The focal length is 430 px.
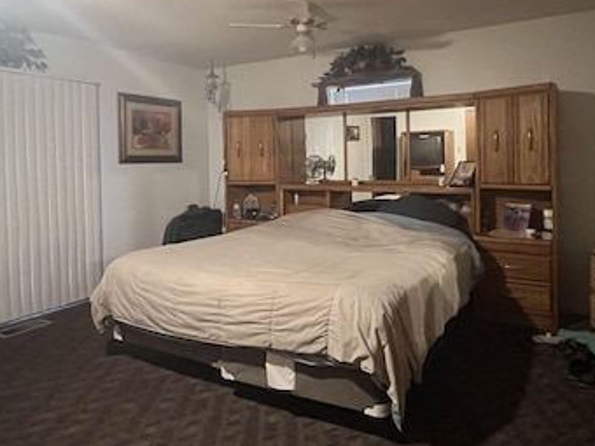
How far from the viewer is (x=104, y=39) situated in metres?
4.07

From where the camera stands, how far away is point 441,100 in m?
3.52

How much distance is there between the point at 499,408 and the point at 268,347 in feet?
4.11

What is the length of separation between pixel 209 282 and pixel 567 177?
2.95m

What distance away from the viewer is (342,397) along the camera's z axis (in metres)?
2.17

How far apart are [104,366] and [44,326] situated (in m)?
1.13

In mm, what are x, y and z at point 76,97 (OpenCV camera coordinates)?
(-2066, -1217, 4084)

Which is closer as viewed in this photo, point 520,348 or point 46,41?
point 520,348

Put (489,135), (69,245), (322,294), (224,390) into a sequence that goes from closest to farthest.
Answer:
(322,294)
(224,390)
(489,135)
(69,245)

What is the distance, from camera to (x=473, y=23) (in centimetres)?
341

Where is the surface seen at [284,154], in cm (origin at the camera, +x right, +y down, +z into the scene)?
(-12, -77, 463)

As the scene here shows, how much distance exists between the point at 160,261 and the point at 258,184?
2.25 metres

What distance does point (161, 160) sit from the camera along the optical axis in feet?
16.3

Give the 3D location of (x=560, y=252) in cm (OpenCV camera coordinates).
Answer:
(221, 23, 348)

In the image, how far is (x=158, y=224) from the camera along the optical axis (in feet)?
16.6

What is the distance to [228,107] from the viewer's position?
17.4ft

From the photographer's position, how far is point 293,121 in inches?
183

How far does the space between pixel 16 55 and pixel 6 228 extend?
146 centimetres

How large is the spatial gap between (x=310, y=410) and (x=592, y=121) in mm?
3024

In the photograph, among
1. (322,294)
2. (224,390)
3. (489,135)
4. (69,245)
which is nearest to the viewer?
(322,294)

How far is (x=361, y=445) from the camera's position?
2.11 meters

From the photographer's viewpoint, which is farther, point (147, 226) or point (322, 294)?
point (147, 226)
